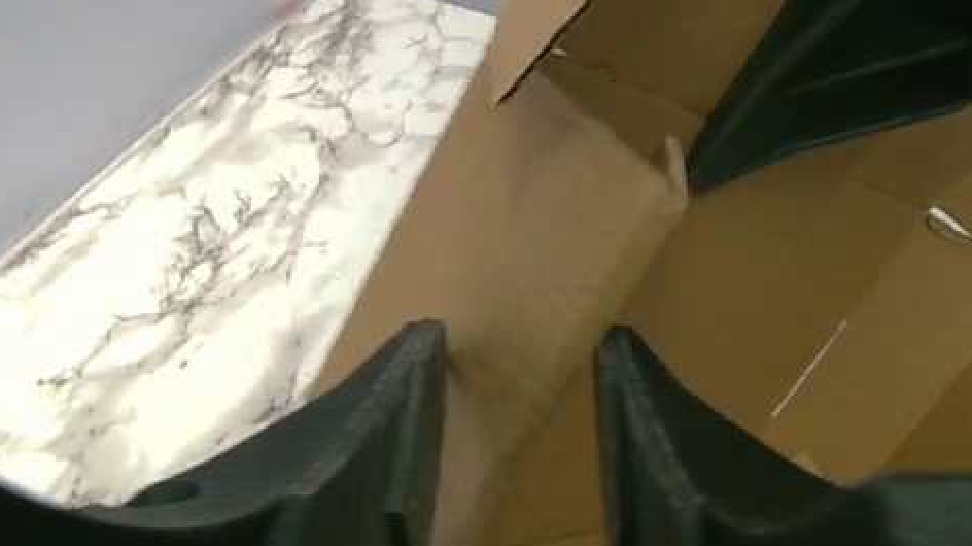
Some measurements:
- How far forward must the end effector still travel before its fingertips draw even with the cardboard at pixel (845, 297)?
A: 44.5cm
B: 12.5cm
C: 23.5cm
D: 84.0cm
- B
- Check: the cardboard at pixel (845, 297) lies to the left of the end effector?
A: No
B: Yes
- A
